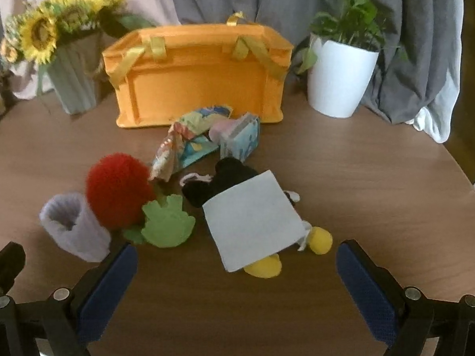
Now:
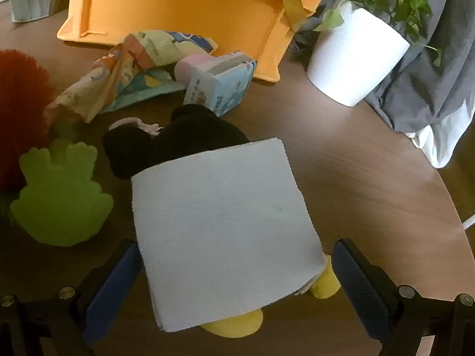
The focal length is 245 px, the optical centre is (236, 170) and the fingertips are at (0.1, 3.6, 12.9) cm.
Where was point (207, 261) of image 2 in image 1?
[244, 235]
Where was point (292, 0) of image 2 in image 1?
[271, 64]
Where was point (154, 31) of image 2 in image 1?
[189, 114]
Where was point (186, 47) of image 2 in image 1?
[212, 118]
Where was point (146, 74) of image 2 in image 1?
[191, 142]
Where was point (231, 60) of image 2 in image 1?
[242, 122]
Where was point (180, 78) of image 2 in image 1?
[213, 140]
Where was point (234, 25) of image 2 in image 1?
[238, 91]
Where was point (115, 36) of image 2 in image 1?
[159, 117]
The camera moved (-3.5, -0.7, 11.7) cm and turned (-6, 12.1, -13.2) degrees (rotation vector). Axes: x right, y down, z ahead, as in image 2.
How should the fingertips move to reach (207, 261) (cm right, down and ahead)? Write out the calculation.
Match in image 1: (244, 235)
Lens distortion: small
Corrected for the turn = (244, 235) rotated by (6, -12.1, 13.2) degrees = (180, 204)
Shift in y = 204 - 261 = -57 px
Pixels from centre = 204 - 170 = 34 px
Depth = (focal length * move down - pixels from centre * move ahead) / shift = (245 * (-0.7) - 34 * 11.7) / (-57) = (-171.5 - 397.8) / (-57) = -569.3 / (-57) = 10.0 cm
Right of the camera ≈ -1.2 cm
Down from the camera ≈ 3.9 cm
Offset = (right, down, depth) - fingertips = (-1.2, 3.9, 10.0) - (0.1, 3.6, 12.9) = (-1.3, 0.3, -2.9) cm
Between the fingers? maybe
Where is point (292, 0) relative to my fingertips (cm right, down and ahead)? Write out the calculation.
Match in image 1: (271, 64)
Lens distortion: too large to triangulate
Depth by eye ≈ 19.4 cm
Right of the camera ≈ 5.5 cm
Down from the camera ≈ -16.7 cm
Offset = (right, down, depth) - fingertips = (5.5, -16.7, 19.4) - (0.1, 3.6, 12.9) = (5.4, -20.3, 6.5) cm
Between the fingers? no
